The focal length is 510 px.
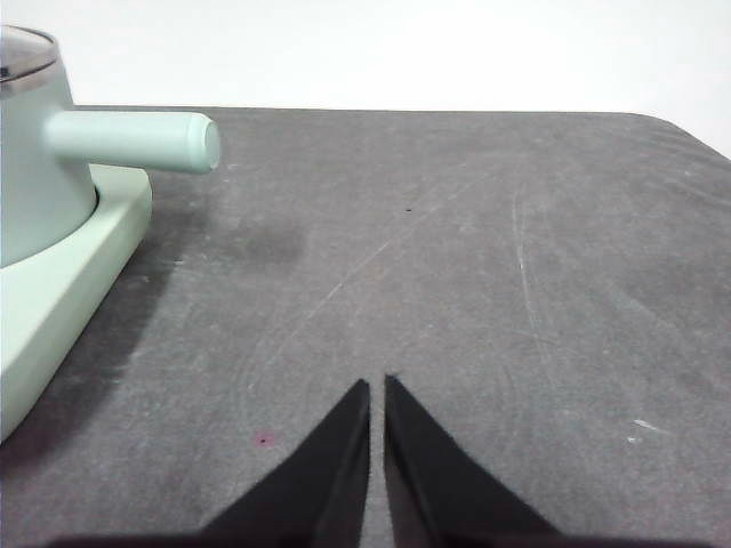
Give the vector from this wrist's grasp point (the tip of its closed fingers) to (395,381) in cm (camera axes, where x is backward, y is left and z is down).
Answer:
(0.4, -0.4, -0.4)

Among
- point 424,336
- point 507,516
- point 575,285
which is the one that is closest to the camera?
point 507,516

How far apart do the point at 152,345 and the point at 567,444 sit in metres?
0.232

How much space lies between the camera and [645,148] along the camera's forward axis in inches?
24.04

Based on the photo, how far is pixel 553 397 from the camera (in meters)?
0.278

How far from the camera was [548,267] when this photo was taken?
38.6 centimetres

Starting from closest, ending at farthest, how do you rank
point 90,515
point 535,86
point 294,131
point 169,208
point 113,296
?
point 90,515 → point 113,296 → point 169,208 → point 294,131 → point 535,86

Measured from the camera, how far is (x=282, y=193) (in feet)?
1.556

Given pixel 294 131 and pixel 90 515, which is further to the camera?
pixel 294 131

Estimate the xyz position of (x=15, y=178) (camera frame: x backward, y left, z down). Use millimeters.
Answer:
(-255, 177, -46)

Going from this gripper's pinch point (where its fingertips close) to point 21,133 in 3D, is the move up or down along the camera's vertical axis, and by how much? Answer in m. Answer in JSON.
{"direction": "up", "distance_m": 0.097}

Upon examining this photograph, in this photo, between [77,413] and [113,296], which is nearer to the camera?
[77,413]

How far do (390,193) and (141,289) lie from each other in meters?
0.236

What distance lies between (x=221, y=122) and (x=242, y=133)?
4.8 centimetres

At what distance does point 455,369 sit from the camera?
0.293 m

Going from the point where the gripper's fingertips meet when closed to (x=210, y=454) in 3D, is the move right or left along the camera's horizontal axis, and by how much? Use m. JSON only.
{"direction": "left", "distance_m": 0.078}

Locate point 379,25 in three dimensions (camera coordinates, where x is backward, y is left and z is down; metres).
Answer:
(-0.641, -0.006, -0.306)

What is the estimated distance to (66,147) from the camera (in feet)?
0.881

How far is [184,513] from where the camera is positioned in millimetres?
217

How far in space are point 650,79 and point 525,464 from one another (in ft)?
2.075

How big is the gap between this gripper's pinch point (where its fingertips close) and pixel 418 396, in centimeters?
15.9

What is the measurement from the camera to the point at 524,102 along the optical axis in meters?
0.698

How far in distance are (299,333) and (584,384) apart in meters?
0.166

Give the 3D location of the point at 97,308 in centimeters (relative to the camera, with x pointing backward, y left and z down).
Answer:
(-32.5, 17.4, 2.3)

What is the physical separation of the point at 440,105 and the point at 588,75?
19.6cm

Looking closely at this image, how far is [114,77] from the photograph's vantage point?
654 mm

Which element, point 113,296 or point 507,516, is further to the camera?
point 113,296
